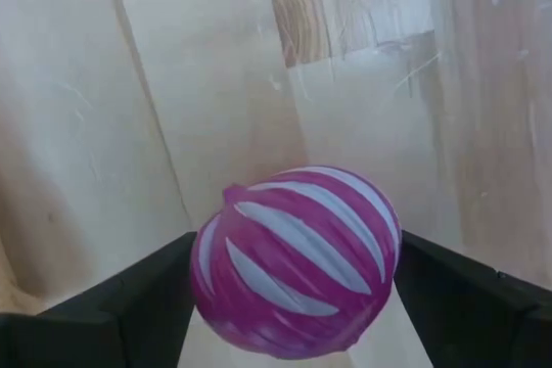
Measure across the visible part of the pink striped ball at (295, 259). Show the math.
Physical size ≈ 4.8 cm
Edge pixels: (198, 235), (390, 283)
Size in the image = √((390 - 198)² + (283 - 235)²) = 198 px
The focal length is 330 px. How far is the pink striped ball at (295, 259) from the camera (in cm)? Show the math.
Depth = focal length × physical size / size in the image = 330 × 4.8 / 198 = 8.0 cm
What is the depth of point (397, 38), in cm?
9.7
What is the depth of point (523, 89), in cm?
9.7
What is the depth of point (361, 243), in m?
0.075
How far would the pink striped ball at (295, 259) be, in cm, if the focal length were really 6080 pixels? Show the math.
Depth = focal length × physical size / size in the image = 6080 × 4.8 / 198 = 147.4 cm
